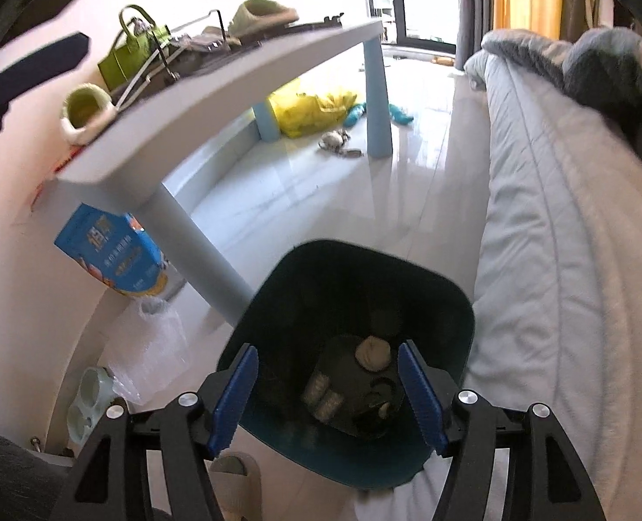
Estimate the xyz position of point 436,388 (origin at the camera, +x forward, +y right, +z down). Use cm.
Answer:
(7.6, 3.8, 4.2)

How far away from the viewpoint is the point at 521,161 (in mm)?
246

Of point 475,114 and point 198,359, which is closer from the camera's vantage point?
point 198,359

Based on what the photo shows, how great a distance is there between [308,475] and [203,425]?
465 mm

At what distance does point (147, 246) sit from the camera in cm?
53.2

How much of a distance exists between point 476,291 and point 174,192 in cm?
84.3

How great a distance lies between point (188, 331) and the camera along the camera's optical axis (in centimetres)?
58.0

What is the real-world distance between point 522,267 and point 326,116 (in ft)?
3.06

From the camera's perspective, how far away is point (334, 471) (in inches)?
7.43

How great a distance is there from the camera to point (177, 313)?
613 millimetres

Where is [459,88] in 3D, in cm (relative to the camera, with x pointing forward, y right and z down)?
(111.4, 75.3, -96.9)

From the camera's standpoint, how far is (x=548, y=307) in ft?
0.41

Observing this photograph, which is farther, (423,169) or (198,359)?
(423,169)

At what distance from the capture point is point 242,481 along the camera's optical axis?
34.4 centimetres

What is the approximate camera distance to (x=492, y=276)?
24.6cm

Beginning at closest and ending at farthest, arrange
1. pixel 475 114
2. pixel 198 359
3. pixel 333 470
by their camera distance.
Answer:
pixel 333 470 < pixel 198 359 < pixel 475 114

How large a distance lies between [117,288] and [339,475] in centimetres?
65.7

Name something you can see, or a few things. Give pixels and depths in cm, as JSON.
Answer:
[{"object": "dark teal trash bin", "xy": [363, 281], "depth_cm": 33.5}, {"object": "blue box", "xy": [109, 255], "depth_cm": 48.4}, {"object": "crumpled beige wad", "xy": [372, 352], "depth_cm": 45.8}, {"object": "yellow bag", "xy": [310, 107], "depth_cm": 88.5}]
